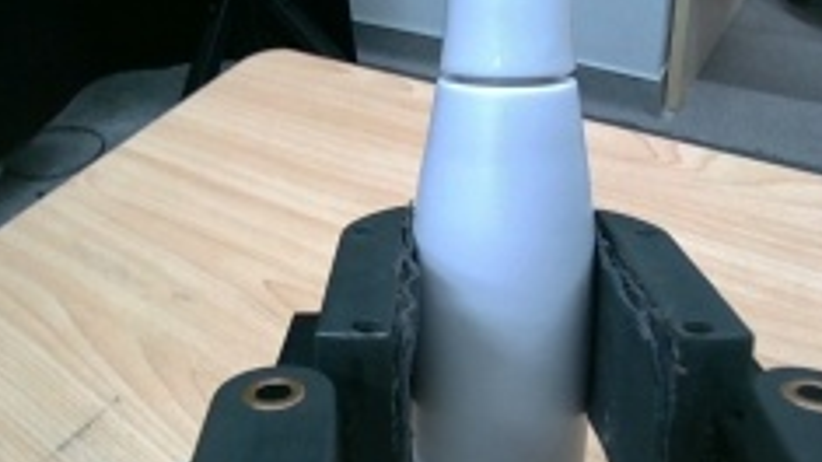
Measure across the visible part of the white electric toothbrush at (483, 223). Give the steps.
Actual size ≈ 2.1 cm
Opposite edges: (414, 222), (592, 225)
Size in pixels = √((592 − 414)² + (225 − 222)²) = 178 px
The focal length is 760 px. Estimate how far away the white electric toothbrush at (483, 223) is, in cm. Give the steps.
Depth = focal length × actual size ÷ size in pixels = 760 × 2.1 ÷ 178 = 9.0 cm
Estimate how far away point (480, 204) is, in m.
0.085
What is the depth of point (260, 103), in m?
0.475
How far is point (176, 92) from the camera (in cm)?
166.2
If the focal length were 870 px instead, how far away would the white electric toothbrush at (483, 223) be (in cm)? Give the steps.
Depth = focal length × actual size ÷ size in pixels = 870 × 2.1 ÷ 178 = 10.3 cm
